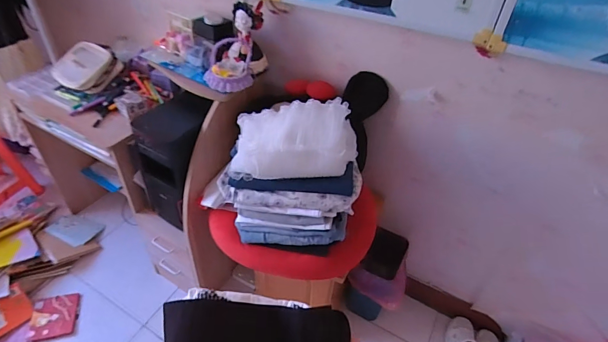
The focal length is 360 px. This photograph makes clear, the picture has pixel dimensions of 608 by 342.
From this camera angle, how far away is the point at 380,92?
3.871 ft

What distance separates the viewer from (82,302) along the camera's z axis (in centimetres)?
157.2

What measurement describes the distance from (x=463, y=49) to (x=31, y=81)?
1613mm

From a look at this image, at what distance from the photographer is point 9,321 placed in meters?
1.444

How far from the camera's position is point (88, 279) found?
1648 millimetres

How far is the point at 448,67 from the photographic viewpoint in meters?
1.032

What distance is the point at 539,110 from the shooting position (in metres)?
1.002

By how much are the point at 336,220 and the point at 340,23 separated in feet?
2.004

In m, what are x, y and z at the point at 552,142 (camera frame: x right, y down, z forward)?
(0.686, -0.080, 1.049)

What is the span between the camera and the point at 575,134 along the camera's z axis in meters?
1.017

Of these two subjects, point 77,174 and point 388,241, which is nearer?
point 388,241

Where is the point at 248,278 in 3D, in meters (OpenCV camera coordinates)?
(-0.258, 0.500, 1.678)

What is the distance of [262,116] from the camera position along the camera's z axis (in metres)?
1.044

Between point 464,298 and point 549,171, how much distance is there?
2.097 feet

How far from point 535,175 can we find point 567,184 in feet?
0.301

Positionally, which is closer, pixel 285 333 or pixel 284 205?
pixel 285 333

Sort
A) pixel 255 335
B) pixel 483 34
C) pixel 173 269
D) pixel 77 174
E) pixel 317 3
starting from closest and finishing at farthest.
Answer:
pixel 255 335, pixel 483 34, pixel 317 3, pixel 173 269, pixel 77 174

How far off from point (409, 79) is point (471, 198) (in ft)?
1.511

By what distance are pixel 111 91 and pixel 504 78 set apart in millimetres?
1315

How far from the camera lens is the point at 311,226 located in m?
0.999

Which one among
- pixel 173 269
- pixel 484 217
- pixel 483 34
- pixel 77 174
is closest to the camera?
pixel 483 34

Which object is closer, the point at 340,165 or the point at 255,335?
the point at 255,335

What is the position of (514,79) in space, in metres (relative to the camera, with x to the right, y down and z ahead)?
(0.547, -0.238, 0.981)
